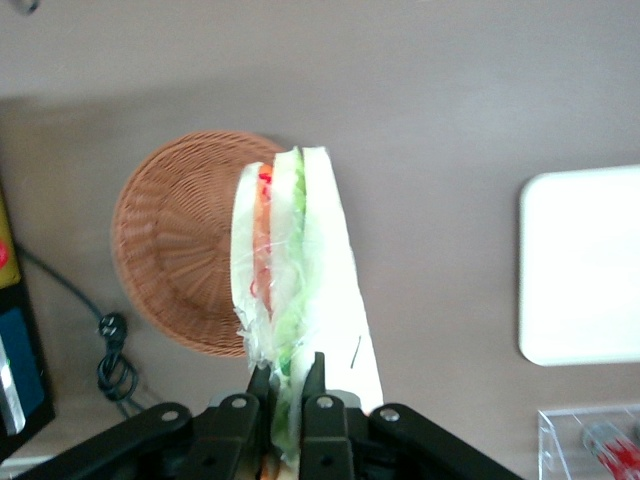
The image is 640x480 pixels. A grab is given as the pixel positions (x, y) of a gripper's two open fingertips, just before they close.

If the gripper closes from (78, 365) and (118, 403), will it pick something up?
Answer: No

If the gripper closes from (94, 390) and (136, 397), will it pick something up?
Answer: No

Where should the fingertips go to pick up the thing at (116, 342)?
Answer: [[96, 352], [139, 360]]

